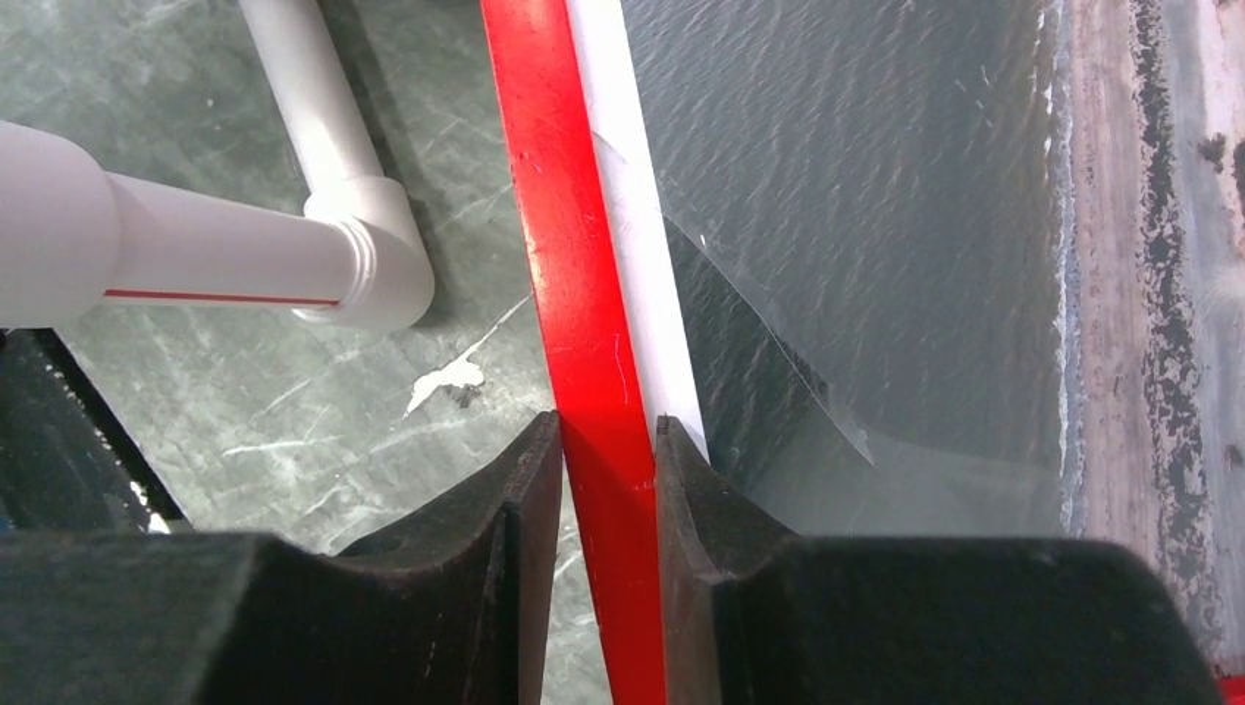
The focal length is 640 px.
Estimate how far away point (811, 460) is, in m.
0.187
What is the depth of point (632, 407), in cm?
14.4
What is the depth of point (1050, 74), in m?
0.181
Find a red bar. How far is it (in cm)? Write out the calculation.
Position in the image: (560, 197)
Edges: (546, 356), (629, 340)
Span in pixels = sqrt((629 - 546)**2 + (356 - 340)**2) = 85 px
Real span ~ 2.0 cm
Depth = focal length * real span / span in pixels = 640 * 2.0 / 85 = 15.1 cm
